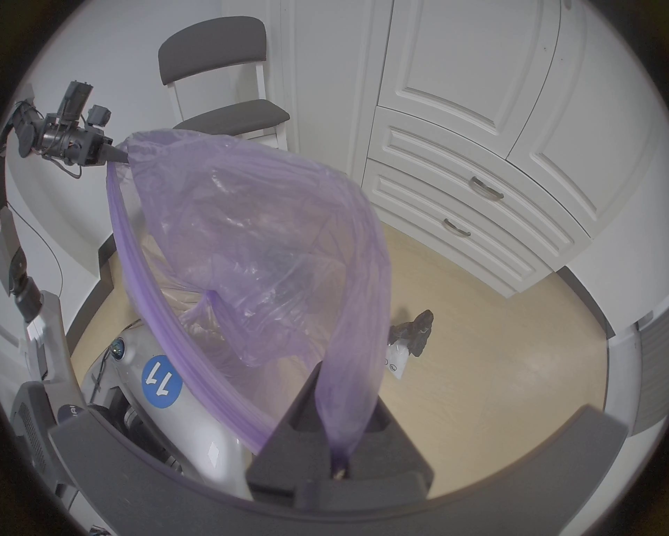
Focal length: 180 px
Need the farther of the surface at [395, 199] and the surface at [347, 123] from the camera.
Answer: The surface at [395, 199].
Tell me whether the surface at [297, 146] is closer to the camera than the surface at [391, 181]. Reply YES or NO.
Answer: NO.
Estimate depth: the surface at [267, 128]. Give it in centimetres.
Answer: 35.1 centimetres.
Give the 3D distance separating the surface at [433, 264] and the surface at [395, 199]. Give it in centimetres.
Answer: 30.0 centimetres.
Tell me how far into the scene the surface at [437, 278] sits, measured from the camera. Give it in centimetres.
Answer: 64.1 centimetres.
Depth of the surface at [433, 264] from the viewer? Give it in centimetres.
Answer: 67.4 centimetres.
